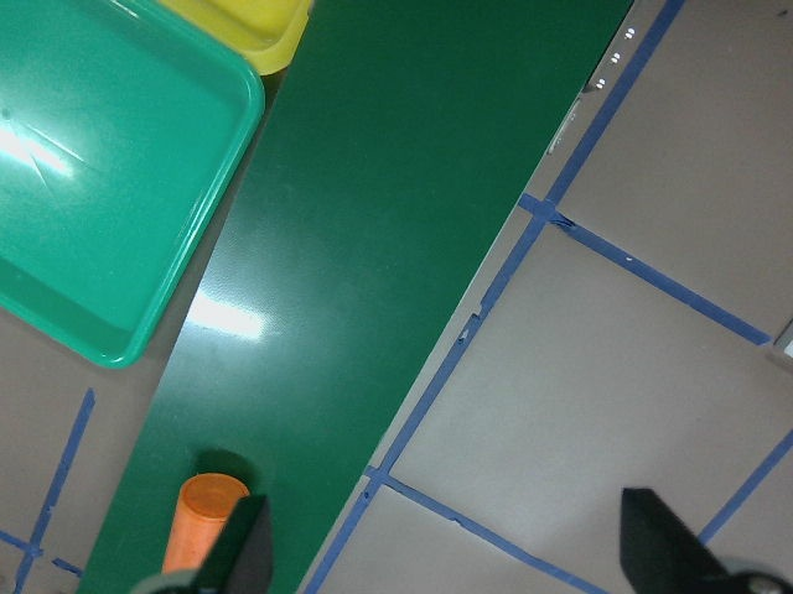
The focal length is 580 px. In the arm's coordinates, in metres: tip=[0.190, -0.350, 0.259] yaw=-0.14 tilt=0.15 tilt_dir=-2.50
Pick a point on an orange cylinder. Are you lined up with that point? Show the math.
Orange cylinder: pixel (207, 495)
Spot straight below the gripper: (453, 322)
Gap right in the picture ≈ -0.162 m
Gap up in the picture ≈ -0.118 m
Picture right, in the arm's axes = (cos(yaw), sin(yaw)) = (cos(-0.14), sin(-0.14)) = (0.990, -0.140)
Picture up, in the arm's axes = (-sin(yaw), cos(yaw)) = (0.140, 0.990)
Move = gap right × picture right + gap up × picture up = -0.162 × (0.990, -0.140) + (-0.118) × (0.140, 0.990) = (-0.177, -0.094) m
Target = tip + move = (0.190, -0.350) + (-0.177, -0.094) = (0.013, -0.444) m
Distance to move = √((-0.177)² + (-0.094)²) = 0.200 m
Lined up (within 0.02 m)? 0.200 ≥ 0.02, so no
